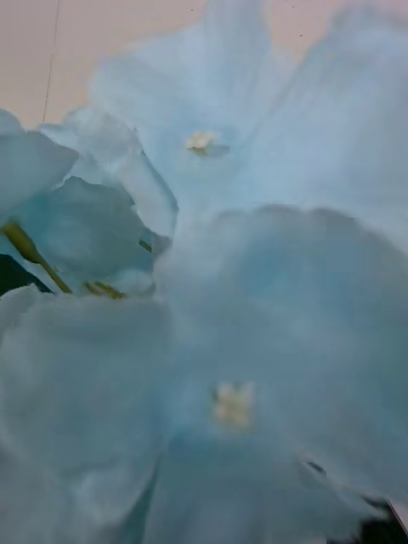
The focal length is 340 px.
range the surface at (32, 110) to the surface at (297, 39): 13 cm
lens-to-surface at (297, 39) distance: 13 cm
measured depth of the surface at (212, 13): 14 cm
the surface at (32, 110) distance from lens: 16 cm
